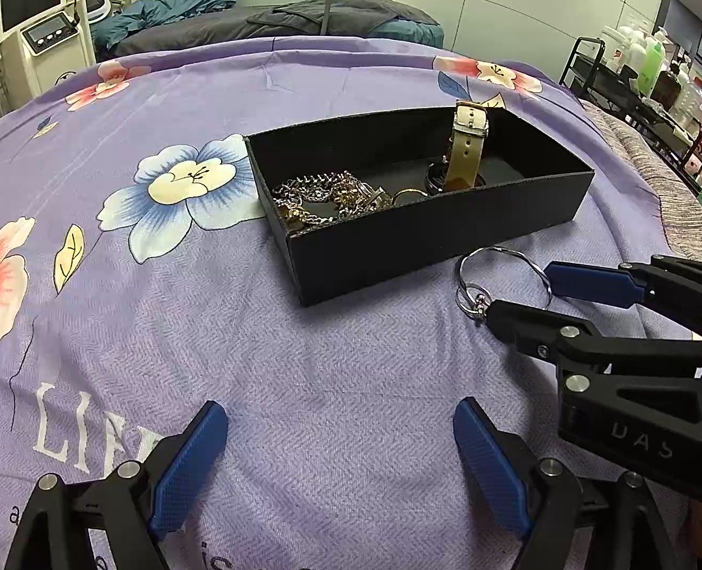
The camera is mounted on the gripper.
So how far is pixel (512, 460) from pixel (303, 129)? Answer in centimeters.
They're about 18 cm apart.
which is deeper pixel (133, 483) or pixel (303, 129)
Pixel (303, 129), I'd say.
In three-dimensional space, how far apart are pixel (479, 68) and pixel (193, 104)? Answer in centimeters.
Close to 36 cm.
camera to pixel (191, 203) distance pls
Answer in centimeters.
Estimated at 18 cm.
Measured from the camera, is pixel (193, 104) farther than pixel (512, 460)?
yep
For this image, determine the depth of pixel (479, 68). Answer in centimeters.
Roughly 34 cm.
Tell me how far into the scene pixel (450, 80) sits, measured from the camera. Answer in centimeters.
The depth is 32 cm.
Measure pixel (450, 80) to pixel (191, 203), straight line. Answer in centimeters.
Best guess: 32 cm.
